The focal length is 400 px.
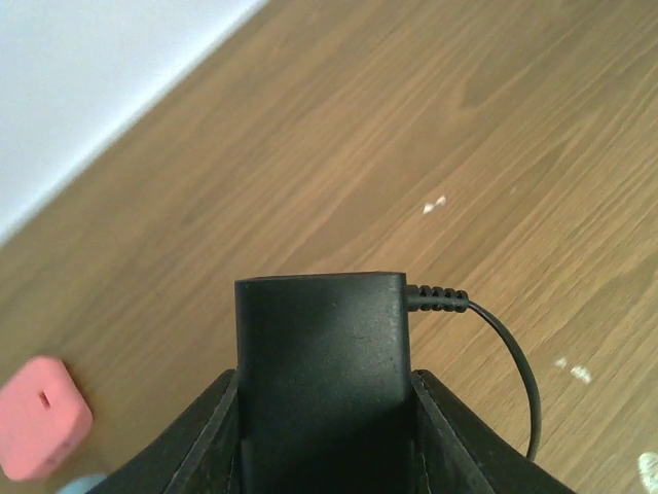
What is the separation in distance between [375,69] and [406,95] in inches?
1.50

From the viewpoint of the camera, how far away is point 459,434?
2.62 inches

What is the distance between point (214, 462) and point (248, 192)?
24.5cm

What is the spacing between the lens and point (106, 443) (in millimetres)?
255

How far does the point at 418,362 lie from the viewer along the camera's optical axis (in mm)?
226

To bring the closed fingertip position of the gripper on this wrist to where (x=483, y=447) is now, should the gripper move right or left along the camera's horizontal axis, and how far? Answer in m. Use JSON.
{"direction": "right", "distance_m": 0.024}

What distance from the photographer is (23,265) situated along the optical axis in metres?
0.333

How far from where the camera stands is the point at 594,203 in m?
0.234

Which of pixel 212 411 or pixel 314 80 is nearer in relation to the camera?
pixel 212 411

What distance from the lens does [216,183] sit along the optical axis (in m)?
0.312

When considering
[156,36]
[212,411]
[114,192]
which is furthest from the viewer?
[156,36]

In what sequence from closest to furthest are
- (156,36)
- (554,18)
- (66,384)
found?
1. (66,384)
2. (554,18)
3. (156,36)

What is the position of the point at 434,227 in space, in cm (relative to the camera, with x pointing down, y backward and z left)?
(-1.5, -25.3, -6.7)

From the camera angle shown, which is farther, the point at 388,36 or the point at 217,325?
the point at 388,36

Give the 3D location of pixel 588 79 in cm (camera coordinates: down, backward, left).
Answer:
(-11.4, -26.5, -17.3)

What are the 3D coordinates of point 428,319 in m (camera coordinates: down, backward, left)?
(0.039, -0.233, -0.058)

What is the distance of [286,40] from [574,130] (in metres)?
0.242

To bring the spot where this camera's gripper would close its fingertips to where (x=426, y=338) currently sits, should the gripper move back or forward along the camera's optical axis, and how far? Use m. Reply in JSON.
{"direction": "forward", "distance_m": 0.135}

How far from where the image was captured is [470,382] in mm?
215

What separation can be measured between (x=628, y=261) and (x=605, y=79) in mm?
127

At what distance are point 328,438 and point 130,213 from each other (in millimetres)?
299

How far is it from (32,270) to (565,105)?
419mm

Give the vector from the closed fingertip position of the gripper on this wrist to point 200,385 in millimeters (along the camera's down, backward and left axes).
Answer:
(50, -158, 81)

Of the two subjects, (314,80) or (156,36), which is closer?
(314,80)

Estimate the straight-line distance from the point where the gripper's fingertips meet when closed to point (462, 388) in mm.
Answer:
145

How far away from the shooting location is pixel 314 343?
0.082 m

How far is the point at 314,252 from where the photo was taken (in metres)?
0.268
